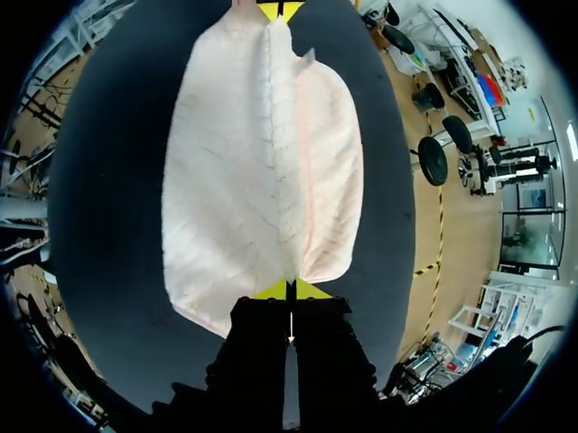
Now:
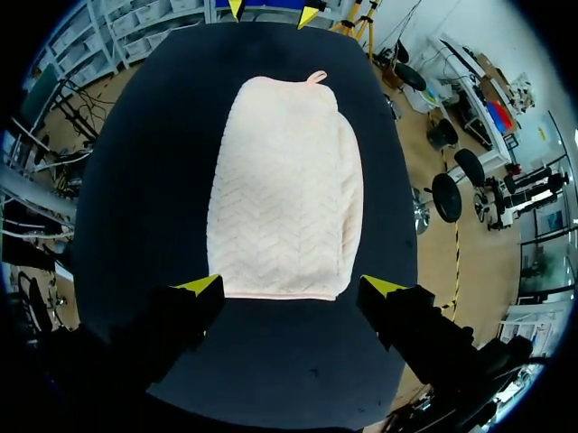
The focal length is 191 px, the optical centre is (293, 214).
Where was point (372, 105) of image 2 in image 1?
[367, 65]
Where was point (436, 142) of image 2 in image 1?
[421, 104]
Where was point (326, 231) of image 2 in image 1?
[326, 207]
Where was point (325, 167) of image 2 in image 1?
[321, 133]
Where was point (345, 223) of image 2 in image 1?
[345, 197]
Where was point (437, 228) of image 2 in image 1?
[421, 189]
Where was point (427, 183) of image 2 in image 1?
[412, 145]
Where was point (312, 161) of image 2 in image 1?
[306, 126]
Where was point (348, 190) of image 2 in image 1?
[346, 158]
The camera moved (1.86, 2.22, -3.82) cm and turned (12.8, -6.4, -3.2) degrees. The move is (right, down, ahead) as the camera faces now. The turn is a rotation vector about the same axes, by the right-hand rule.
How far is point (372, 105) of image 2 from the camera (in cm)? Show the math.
In image 1: (367, 65)
Lens distortion: too large to triangulate
Depth ~ 35.3 cm
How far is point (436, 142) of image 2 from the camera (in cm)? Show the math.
In image 1: (421, 104)
Lens distortion: too large to triangulate
Depth ~ 123.8 cm
